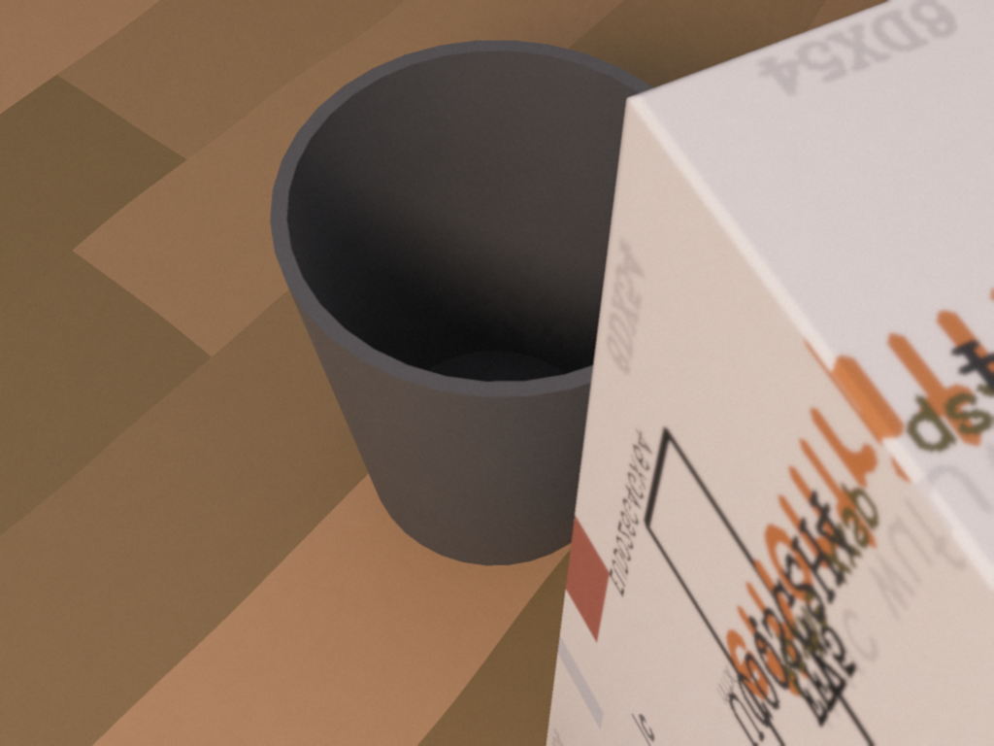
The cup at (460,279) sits 329 mm from the camera.
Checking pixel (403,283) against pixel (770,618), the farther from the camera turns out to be pixel (403,283).
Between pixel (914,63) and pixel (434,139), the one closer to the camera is pixel (914,63).
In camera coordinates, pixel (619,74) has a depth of 280 mm.
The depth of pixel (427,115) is 291 mm.
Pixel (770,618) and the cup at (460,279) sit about 185 mm from each other.
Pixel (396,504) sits 310 mm from the camera.
